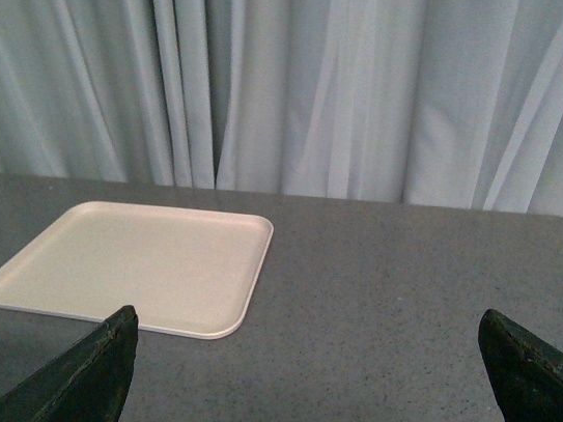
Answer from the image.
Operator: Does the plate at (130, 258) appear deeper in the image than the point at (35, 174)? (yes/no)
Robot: no
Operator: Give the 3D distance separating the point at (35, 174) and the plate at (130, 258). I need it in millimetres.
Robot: about 373 millimetres
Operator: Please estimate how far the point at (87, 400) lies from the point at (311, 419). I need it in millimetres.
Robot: about 299 millimetres
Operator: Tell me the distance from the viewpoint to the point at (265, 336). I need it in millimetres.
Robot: about 412 millimetres
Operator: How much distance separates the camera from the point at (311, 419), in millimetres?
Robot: about 333 millimetres
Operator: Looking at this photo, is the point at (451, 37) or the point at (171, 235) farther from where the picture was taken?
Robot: the point at (171, 235)
